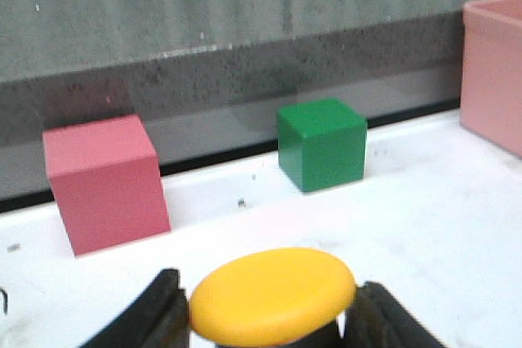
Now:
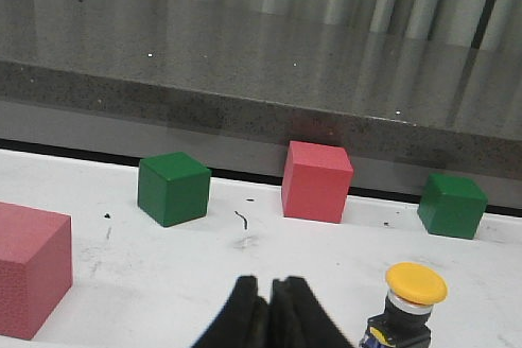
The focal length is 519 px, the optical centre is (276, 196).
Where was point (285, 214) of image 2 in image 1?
[77, 252]
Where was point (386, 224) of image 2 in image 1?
[241, 203]
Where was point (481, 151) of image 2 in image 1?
[333, 52]
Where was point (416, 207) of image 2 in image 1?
[276, 159]
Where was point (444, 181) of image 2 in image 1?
[300, 116]
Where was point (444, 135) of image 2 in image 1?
[276, 46]
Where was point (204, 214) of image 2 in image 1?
out of view
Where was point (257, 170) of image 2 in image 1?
[19, 191]
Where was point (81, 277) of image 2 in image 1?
out of view
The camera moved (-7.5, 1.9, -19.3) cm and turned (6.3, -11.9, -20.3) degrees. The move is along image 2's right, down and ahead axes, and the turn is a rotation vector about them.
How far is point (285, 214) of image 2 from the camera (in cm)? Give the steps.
In image 1: (77, 252)
Lens distortion: small
Corrected for the turn = (77, 252) rotated by (-6.3, 11.9, 20.3) degrees = (173, 253)
Disparity in x = 173 − 285 = -112 px
Pixels from centre = 173 − 276 = -103 px
Depth = (focal length × move right − pixels from centre × move ahead) / disparity = (519 × (-7.5) − (-103) × (-19.3)) / (-112) = (-3892.5 − 1987.9) / (-112) = -5880.4 / (-112) = 52.5 cm
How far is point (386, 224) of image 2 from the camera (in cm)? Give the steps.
In image 1: (241, 203)
Lens distortion: small
Corrected for the turn = (241, 203) rotated by (-6.3, 11.9, 20.3) degrees = (337, 266)
Disparity in x = 337 − 386 = -49 px
Pixels from centre = 337 − 276 = 61 px
Depth = (focal length × move right − pixels from centre × move ahead) / disparity = (519 × (-7.5) − 61 × (-19.3)) / (-49) = (-3892.5 − (-1177.3)) / (-49) = -2715.2 / (-49) = 55.4 cm
